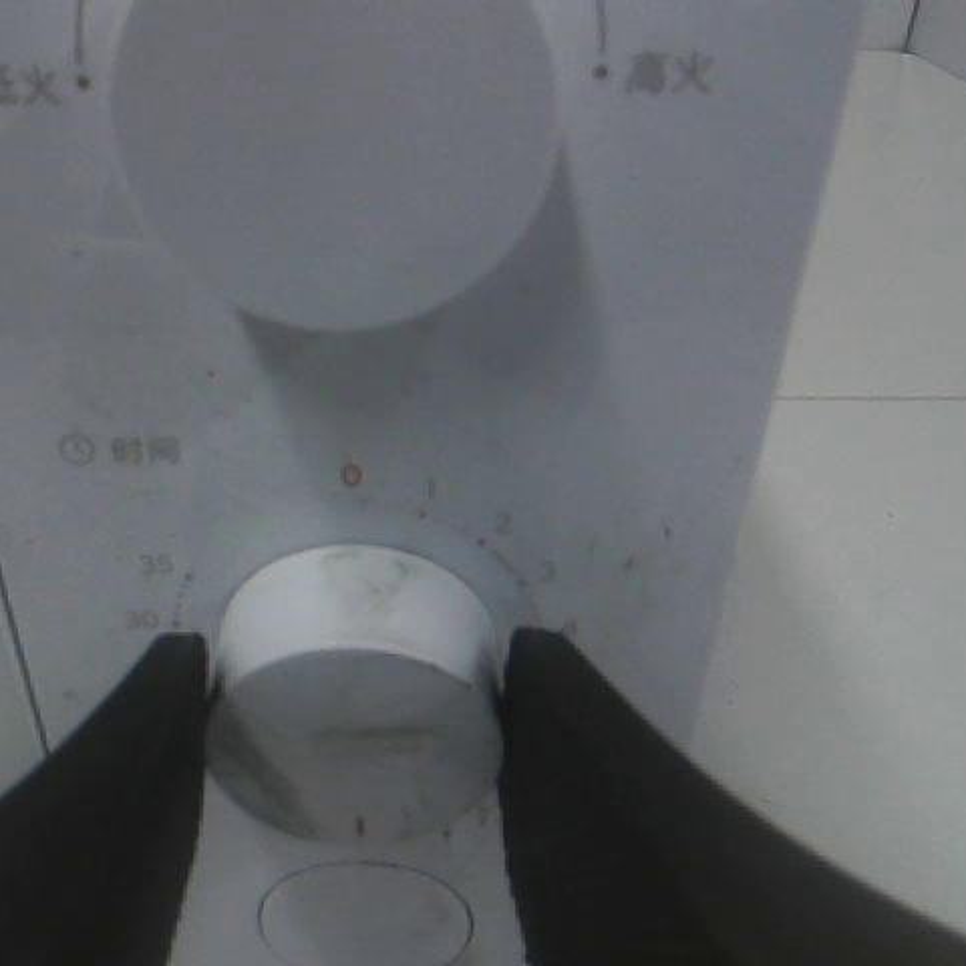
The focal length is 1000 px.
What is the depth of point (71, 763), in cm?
8.6
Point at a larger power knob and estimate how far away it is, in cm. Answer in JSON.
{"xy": [337, 151], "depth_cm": 8.5}
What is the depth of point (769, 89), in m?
0.096
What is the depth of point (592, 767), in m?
0.087
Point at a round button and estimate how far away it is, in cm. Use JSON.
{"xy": [363, 924], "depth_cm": 16.8}
